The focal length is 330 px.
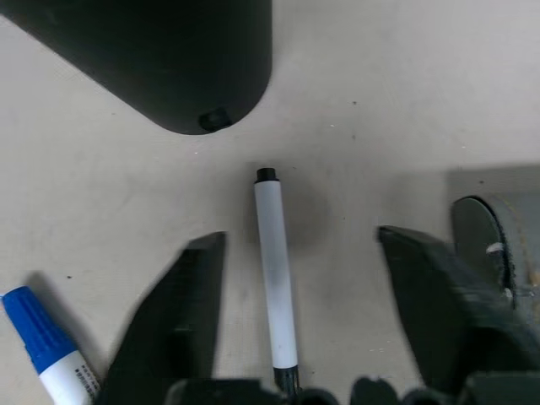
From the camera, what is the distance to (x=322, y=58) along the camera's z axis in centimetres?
14.0

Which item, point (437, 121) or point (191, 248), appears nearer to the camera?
point (191, 248)

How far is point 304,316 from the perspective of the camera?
127 mm

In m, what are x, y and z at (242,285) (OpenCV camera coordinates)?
(-0.011, 0.031, 0.129)

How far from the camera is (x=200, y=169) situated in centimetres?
13.7

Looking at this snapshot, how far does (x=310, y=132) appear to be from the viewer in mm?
136

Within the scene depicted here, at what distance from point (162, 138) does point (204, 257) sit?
0.08 meters

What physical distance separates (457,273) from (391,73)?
95 mm

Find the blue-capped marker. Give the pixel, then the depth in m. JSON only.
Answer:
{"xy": [45, 346], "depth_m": 0.121}

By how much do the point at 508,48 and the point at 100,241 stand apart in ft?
0.61

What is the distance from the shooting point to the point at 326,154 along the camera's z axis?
134mm

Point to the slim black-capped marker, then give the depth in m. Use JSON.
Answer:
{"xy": [277, 299], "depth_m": 0.121}

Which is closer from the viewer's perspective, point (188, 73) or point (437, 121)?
point (188, 73)

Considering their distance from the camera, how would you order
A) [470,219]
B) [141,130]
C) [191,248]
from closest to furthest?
[191,248], [470,219], [141,130]

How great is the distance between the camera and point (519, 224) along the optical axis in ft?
0.32

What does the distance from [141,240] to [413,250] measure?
0.335 ft

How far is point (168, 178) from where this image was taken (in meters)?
0.14

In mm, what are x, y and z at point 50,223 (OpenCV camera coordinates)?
(-93, 8, 140)

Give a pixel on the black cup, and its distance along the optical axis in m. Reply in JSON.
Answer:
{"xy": [159, 58], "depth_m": 0.080}

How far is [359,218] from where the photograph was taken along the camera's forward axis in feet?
0.43
